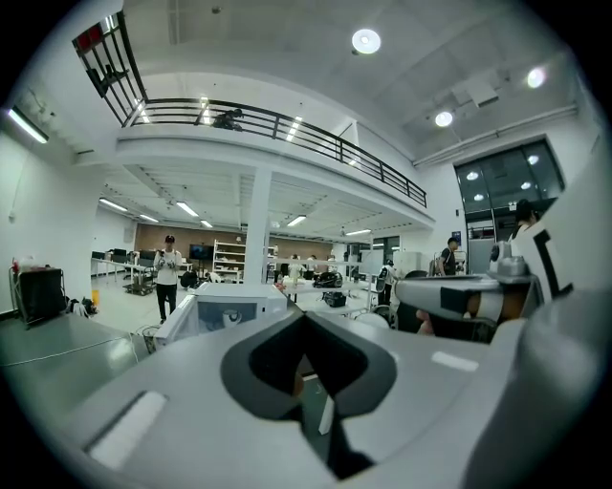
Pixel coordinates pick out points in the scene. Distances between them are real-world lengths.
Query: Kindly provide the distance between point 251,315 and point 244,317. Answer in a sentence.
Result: The distance from point 251,315 to point 244,317 is 36 mm.
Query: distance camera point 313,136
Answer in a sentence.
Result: The depth of point 313,136 is 2243 mm.
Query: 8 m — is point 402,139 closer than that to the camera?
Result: Yes.
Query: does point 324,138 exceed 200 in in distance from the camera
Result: No.
